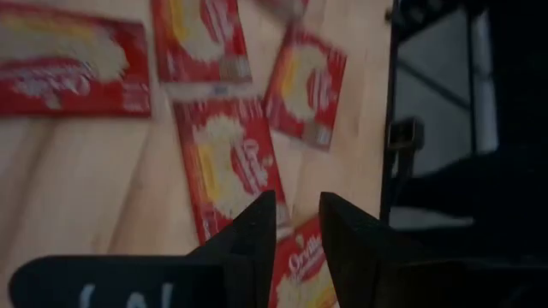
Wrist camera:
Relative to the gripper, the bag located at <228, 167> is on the left.
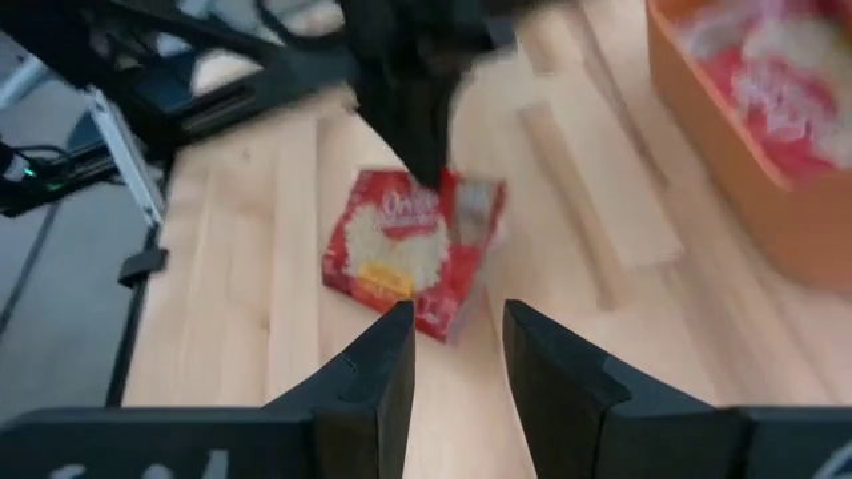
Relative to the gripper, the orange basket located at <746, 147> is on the right.
